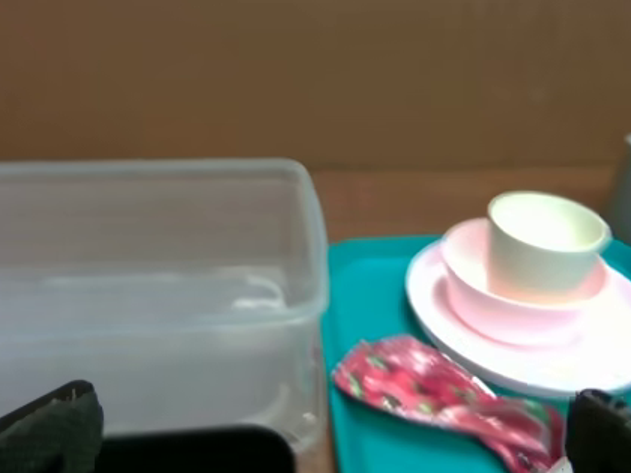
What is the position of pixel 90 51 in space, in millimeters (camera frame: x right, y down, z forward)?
(-256, -211, 566)

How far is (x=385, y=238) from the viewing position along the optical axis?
453mm

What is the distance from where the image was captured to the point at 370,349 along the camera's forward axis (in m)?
0.313

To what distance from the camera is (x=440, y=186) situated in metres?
0.602

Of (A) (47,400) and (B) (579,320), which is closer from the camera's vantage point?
(A) (47,400)

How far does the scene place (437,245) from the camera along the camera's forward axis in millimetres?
435

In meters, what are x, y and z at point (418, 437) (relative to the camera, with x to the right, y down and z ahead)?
(0.062, 0.120, 0.289)

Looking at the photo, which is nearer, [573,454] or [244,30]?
[573,454]

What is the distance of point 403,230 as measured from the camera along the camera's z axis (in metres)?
0.512

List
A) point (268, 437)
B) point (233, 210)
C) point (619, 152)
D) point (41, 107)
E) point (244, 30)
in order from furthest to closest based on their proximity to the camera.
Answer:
1. point (619, 152)
2. point (41, 107)
3. point (244, 30)
4. point (233, 210)
5. point (268, 437)

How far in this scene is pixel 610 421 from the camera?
79mm

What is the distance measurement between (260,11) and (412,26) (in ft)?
0.568

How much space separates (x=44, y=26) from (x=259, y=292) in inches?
16.02

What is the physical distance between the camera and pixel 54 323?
0.379 metres

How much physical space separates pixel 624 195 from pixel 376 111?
29.1 centimetres

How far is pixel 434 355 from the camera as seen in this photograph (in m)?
0.311

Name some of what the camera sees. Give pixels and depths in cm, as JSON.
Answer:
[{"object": "wrapper", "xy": [446, 392], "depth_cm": 28.9}]

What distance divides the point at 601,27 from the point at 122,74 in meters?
0.571
